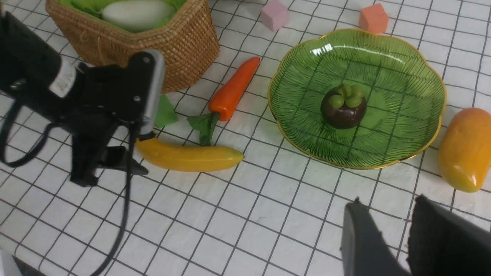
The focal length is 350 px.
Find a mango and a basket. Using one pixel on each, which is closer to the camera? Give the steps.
Mango: pixel (464, 151), depth ~ 43.1 cm
Basket: pixel (185, 39), depth ~ 52.8 cm
Depths: 43.1 < 52.8
Closer to the camera: mango
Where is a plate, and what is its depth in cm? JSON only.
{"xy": [351, 58], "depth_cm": 58.0}
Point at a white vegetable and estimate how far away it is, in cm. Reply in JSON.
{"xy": [135, 15], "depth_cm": 58.2}
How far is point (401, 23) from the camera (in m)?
0.614
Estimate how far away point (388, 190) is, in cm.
47.2
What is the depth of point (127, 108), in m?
0.344
